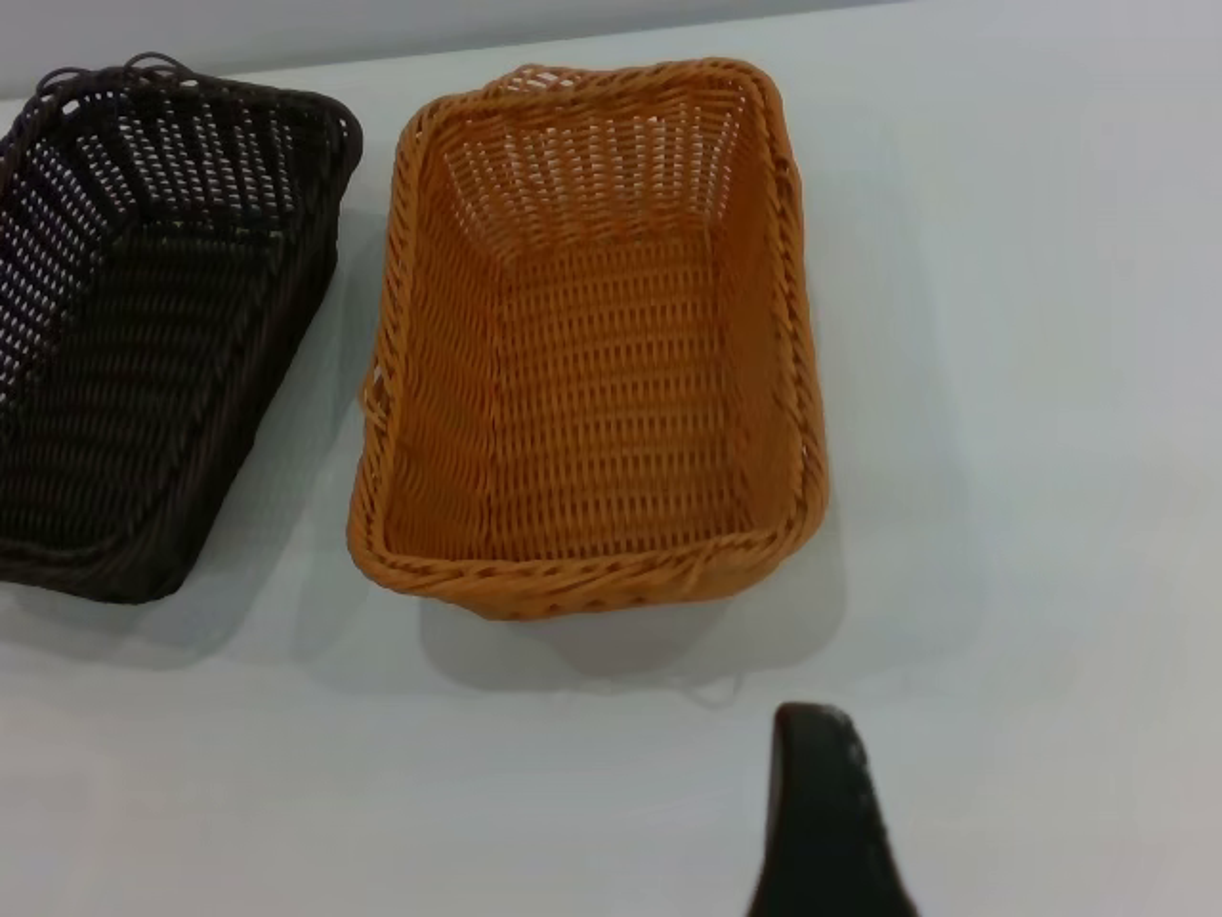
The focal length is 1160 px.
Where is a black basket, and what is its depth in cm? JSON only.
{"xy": [155, 325], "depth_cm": 65.2}
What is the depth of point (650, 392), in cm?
57.3
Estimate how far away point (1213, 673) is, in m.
0.468
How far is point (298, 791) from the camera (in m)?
0.503
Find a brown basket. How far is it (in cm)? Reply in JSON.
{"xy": [594, 365], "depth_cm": 58.7}
